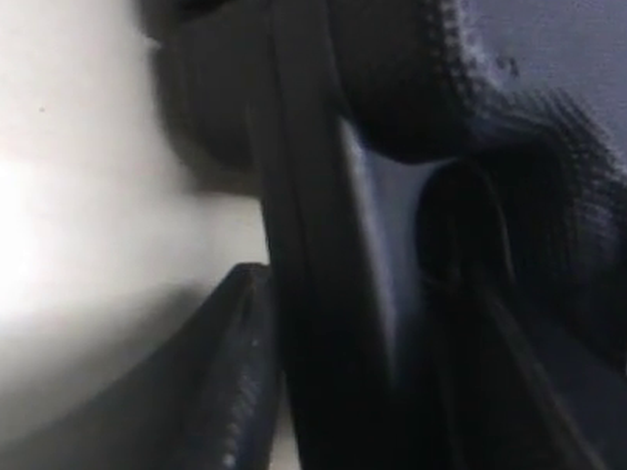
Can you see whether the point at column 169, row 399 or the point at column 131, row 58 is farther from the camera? The point at column 131, row 58 is further away.
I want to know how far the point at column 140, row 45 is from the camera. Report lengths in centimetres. It's roughly 12.8 cm from the lens.
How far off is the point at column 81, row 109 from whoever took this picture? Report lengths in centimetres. The camera is 12.0 cm from the point at column 81, row 109.
